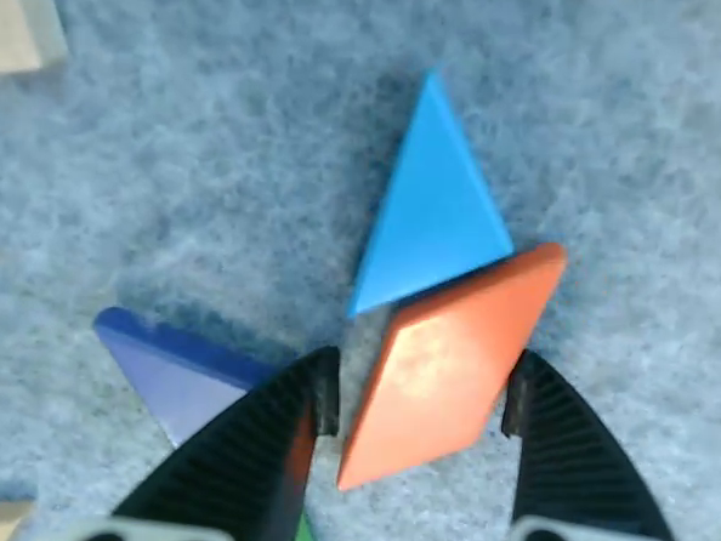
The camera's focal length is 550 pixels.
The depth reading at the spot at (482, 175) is 0.101 m.
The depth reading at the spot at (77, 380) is 0.134 m.
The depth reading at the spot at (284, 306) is 0.118 m.
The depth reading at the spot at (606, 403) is 0.120 m.
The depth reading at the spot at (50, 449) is 0.145 m.
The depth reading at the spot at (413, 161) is 0.092 m.
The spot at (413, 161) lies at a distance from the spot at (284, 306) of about 0.045 m.
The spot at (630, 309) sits 0.109 m from the camera.
